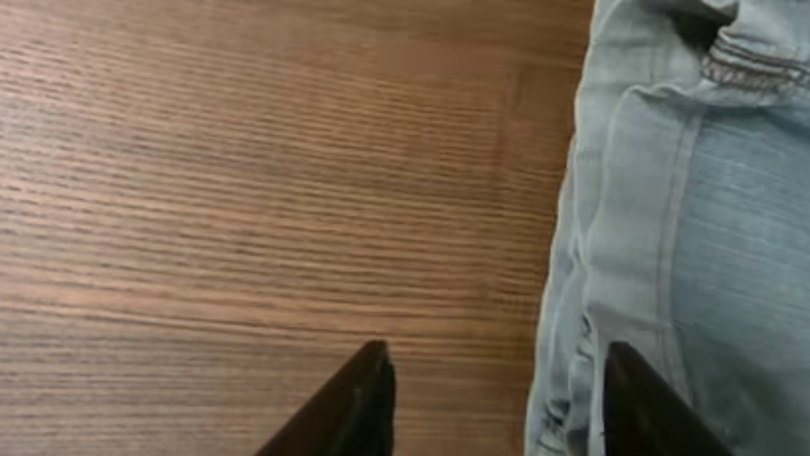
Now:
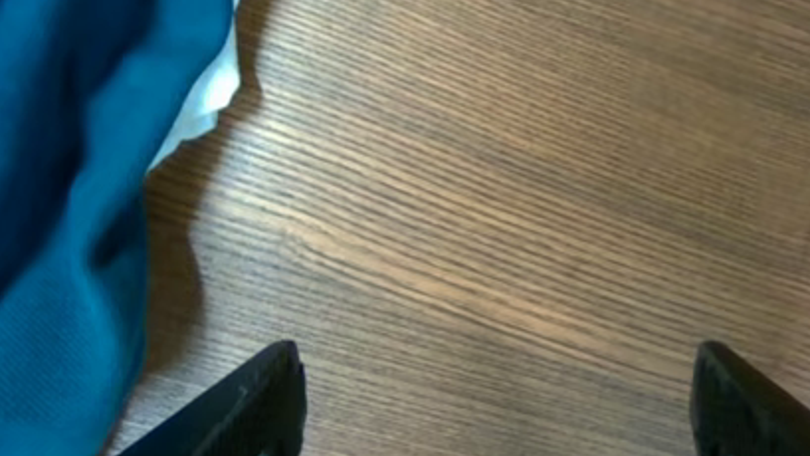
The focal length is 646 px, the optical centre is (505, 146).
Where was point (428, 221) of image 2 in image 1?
[62, 227]
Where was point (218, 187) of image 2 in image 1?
out of view
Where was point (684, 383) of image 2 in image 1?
[388, 334]
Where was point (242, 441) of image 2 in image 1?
on the gripper
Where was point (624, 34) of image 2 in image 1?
out of view
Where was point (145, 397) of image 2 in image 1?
out of view
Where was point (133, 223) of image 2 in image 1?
out of view
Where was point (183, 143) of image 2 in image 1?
out of view
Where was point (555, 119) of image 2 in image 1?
[193, 92]
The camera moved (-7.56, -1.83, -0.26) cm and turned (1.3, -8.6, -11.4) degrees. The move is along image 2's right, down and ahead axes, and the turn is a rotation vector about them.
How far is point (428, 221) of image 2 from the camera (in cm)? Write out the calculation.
Same point in image 1: (62, 227)
Lens distortion: small
Corrected for the turn = (62, 227) rotated by (-1.3, 8.6, 11.4) degrees = (183, 162)
Shift in x = 183 - 428 = -245 px
Pixels from centre = 183 - 505 = -322 px
Depth = (focal length * move right - pixels from centre * move ahead) / shift = (646 * (-7.56) - (-322) * (-0.26)) / (-245) = (-4883.76 - 83.72) / (-245) = -4967.48 / (-245) = 20.3 cm
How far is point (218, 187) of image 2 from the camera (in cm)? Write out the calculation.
Same point in image 1: out of view, so can't triangulate
Estimated depth ~ 19.2 cm
